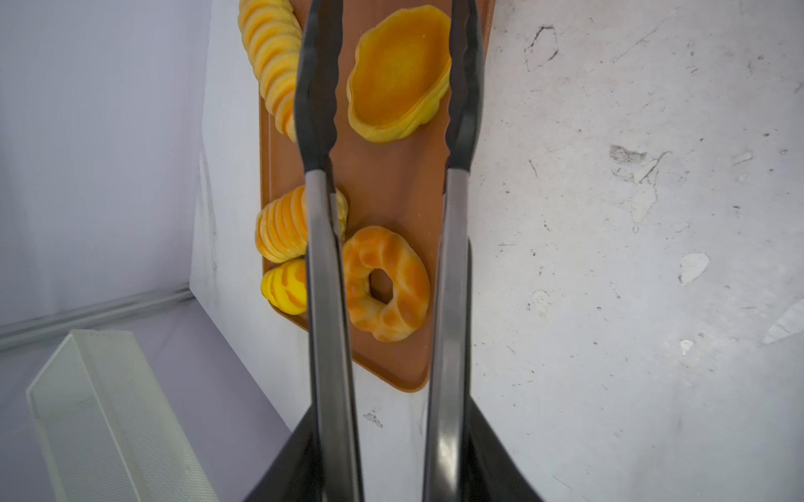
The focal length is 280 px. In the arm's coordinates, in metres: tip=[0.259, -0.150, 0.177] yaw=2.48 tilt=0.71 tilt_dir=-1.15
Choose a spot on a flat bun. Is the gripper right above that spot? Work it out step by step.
Flat bun: at (398, 73)
Where the gripper would land: (514, 289)
Error right in the image ≈ -0.078 m
Error up in the image ≈ 0.150 m
Image right, in the arm's axes = (cos(yaw), sin(yaw)) = (cos(2.48), sin(2.48)) = (-0.789, 0.614)
Image up, in the arm's axes = (-sin(yaw), cos(yaw)) = (-0.614, -0.789)
Move = error right · image right + error up · image up = -0.078 · (-0.789, 0.614) + 0.150 · (-0.614, -0.789) = (-0.031, -0.166) m
New position = tip + move = (0.259, -0.150) + (-0.031, -0.166) = (0.228, -0.316) m
Distance to move = √((-0.031)² + (-0.166)²) = 0.169 m
Lined up (within 0.02 m)? 0.169 ≥ 0.02, so no
